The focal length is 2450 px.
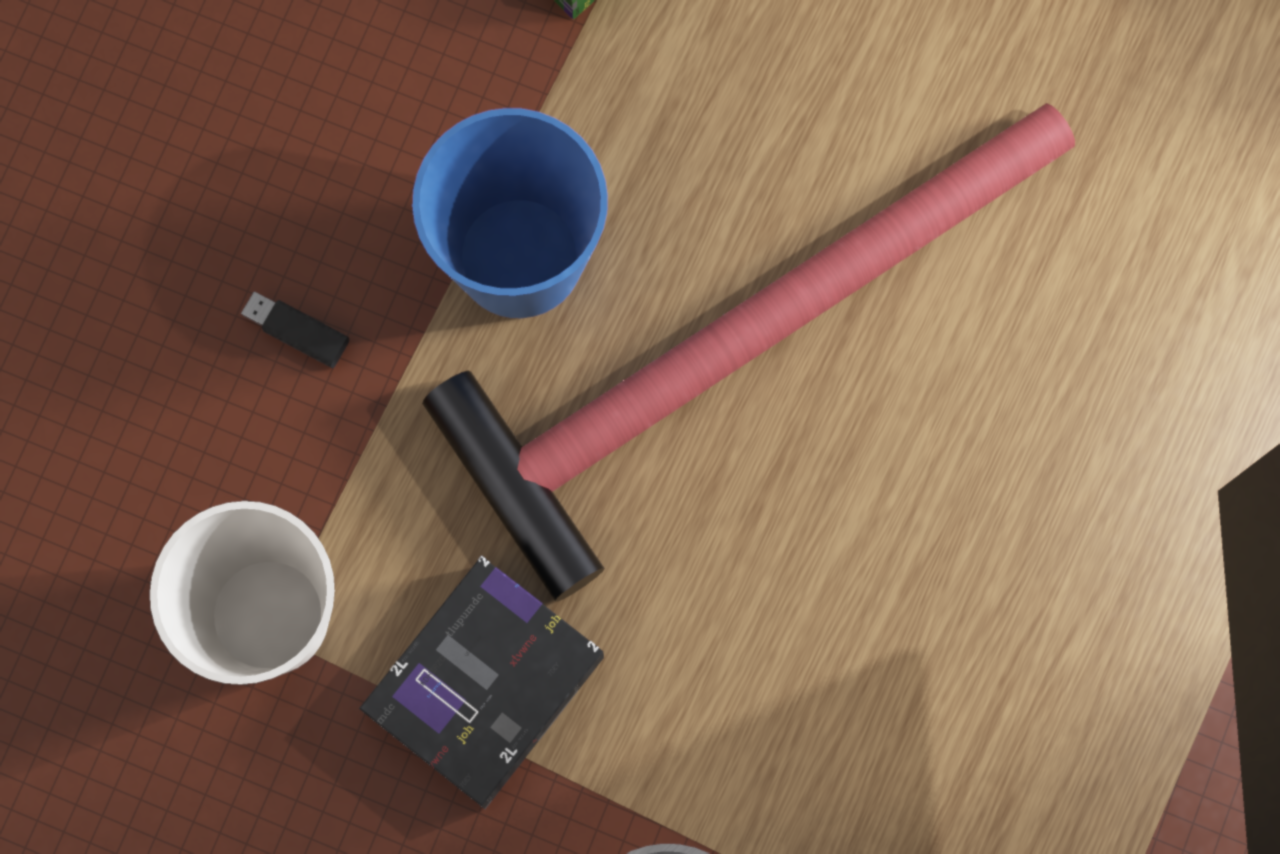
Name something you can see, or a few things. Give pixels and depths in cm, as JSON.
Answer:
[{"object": "plug", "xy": [297, 329], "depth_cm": 113.3}, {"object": "cup", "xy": [242, 593], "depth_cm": 111.3}]

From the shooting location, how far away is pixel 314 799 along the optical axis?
1098mm

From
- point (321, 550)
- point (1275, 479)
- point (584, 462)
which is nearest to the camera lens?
point (1275, 479)

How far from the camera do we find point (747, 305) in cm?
112.2

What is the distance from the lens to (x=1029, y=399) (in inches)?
44.75

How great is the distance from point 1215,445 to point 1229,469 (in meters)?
0.013

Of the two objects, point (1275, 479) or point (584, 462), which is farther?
point (584, 462)

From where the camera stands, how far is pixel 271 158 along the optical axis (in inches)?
45.66

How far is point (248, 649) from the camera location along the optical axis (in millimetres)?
1108

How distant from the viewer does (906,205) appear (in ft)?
3.711

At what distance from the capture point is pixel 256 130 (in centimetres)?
116.3

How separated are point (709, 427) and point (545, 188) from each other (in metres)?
0.134

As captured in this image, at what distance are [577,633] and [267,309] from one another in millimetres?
212

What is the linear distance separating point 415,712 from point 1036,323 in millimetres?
339

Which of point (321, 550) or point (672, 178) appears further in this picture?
point (672, 178)

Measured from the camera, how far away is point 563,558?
1094mm

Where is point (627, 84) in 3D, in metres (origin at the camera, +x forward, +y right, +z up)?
(1.168, -0.006, 0.163)

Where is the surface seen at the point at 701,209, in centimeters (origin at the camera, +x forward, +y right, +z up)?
(115.5, 2.9, 10.2)
